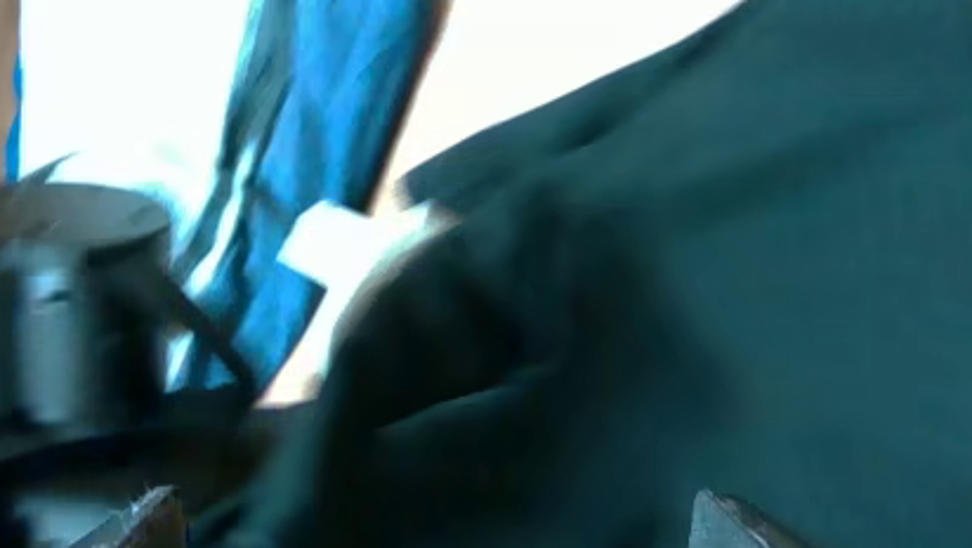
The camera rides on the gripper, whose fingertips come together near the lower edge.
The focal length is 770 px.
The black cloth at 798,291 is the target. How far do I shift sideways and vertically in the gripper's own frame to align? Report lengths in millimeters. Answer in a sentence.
Aligning the claw with the black cloth at 798,291 in the tool frame takes 111mm to the right and 46mm down.
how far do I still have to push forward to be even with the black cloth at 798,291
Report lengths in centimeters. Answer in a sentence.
Ignoring sideways offset, the black cloth at 798,291 is ahead of the fingertips along the gripper's pointing direction by 15.0cm.
